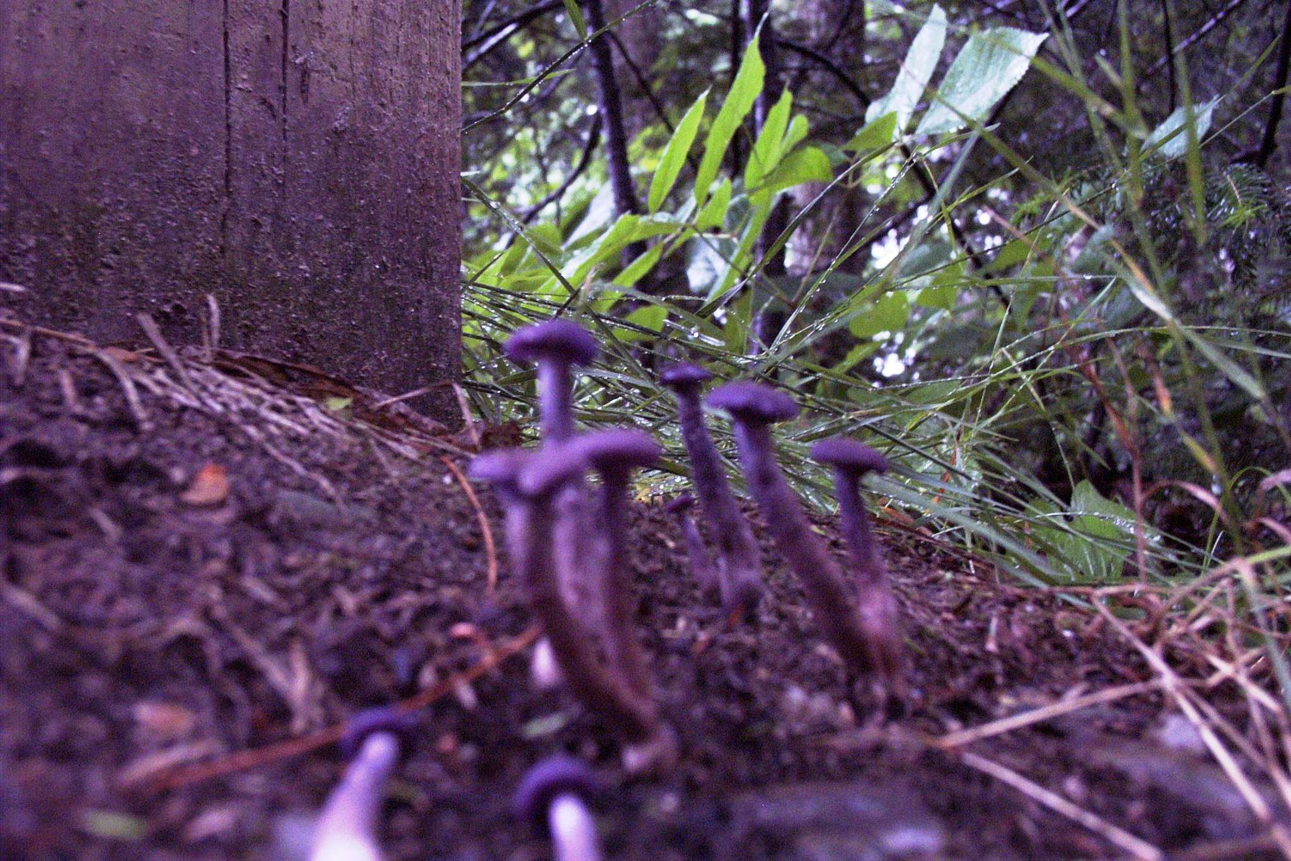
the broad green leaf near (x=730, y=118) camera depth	21.4 inches
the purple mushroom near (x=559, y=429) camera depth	11.1 inches
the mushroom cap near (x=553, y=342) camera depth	10.8 inches
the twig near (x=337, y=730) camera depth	9.3 inches
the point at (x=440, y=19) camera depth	16.9 inches
